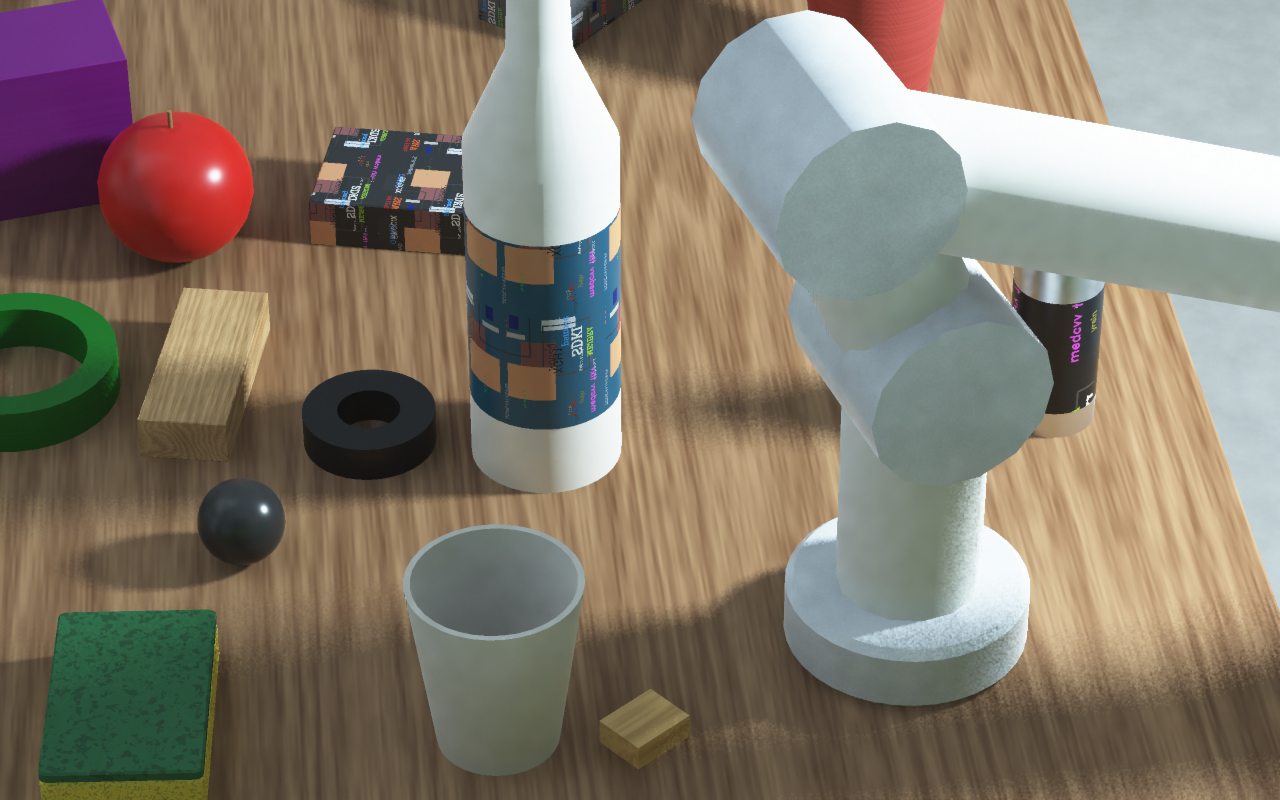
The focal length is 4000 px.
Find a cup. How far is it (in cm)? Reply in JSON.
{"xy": [495, 677], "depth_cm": 178.7}
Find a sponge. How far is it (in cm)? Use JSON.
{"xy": [130, 706], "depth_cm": 183.3}
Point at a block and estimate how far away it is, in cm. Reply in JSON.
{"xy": [644, 728], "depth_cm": 184.1}
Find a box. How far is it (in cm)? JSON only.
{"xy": [390, 192], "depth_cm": 216.5}
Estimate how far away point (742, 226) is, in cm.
219.0
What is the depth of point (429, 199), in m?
2.160
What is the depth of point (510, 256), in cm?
191.8
